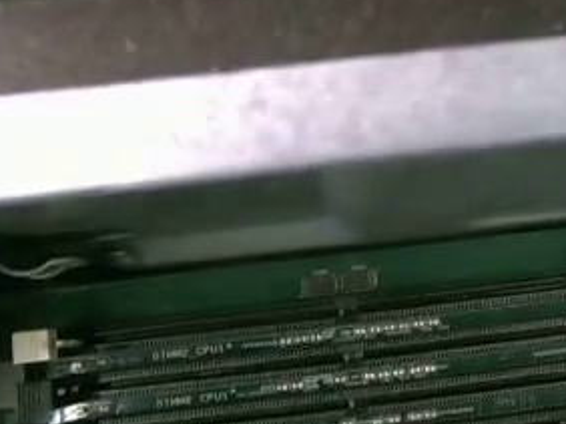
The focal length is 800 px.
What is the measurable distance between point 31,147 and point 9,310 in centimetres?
16.2

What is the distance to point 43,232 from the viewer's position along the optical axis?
0.526 ft

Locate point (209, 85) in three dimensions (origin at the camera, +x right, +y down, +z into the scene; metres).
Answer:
(-0.003, -0.006, 0.039)

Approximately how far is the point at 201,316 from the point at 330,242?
3.4cm

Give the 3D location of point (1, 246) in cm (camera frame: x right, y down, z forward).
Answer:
(-5.3, 0.6, 15.9)

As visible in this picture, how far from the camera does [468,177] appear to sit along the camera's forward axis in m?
0.129

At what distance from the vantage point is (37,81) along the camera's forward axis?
1.57 inches

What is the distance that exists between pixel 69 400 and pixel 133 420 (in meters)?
0.015

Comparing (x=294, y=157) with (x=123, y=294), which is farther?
(x=123, y=294)

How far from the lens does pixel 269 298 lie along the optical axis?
7.30 inches

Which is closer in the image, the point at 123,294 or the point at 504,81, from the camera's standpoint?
the point at 504,81

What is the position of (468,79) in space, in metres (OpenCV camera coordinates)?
(0.009, -0.007, 0.038)

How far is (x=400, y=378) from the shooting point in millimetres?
179

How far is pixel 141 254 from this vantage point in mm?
186

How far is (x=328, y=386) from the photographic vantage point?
18.1 centimetres

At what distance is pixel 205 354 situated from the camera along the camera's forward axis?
0.606 ft

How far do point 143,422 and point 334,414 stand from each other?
0.042 metres

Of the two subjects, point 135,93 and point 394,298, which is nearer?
point 135,93

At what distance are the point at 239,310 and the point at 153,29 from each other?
14.9 centimetres

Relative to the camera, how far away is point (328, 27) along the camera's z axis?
1.53 inches
